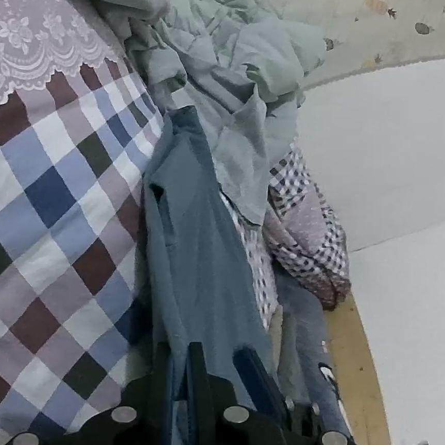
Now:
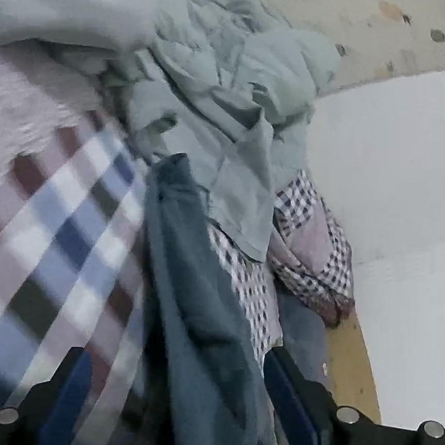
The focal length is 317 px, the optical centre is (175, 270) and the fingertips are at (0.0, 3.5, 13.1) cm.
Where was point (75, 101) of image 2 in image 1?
[116, 48]
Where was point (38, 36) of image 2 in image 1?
out of view
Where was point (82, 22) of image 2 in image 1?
out of view
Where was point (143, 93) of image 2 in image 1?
[160, 56]
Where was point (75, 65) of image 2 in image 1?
[114, 25]
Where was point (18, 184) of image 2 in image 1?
[83, 80]
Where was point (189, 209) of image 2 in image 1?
[198, 145]
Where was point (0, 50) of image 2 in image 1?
[71, 0]
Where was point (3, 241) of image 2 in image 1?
[77, 106]
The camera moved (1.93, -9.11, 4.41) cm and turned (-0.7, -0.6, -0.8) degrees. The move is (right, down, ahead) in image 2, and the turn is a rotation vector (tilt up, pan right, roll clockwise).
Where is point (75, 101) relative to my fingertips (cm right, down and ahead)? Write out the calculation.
Match in image 1: (116, 48)
Lens distortion: too large to triangulate
Estimated depth ≈ 19.1 cm
Right of the camera ≈ -7.0 cm
Down from the camera ≈ -11.8 cm
From the fingertips = (right, down, depth) - fingertips = (-7.0, -11.8, 19.1) - (0.0, 3.5, 13.1) = (-7.0, -15.3, 6.0) cm
Would closing now pinch that exact spot? no
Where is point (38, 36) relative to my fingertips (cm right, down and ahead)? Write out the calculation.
Match in image 1: out of view, so can't triangulate
Estimated depth ≈ 12.6 cm
Right of the camera ≈ -7.5 cm
Down from the camera ≈ -12.8 cm
From the fingertips = (right, down, depth) - fingertips = (-7.5, -12.8, 12.6) - (0.0, 3.5, 13.1) = (-7.5, -16.3, -0.5) cm
Would closing now pinch that exact spot? no
